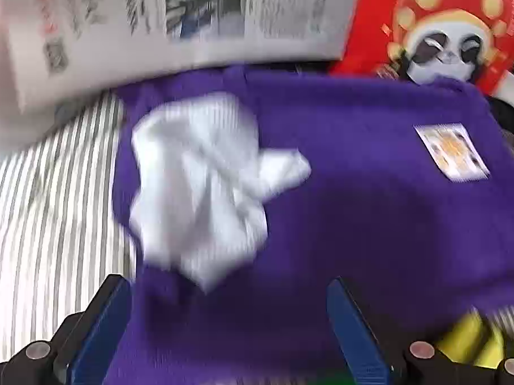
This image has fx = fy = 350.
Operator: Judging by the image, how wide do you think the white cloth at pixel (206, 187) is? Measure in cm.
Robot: 10.3 cm
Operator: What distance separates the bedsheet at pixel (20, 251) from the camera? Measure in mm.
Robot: 215 mm
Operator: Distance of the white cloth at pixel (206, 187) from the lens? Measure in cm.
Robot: 20.3 cm
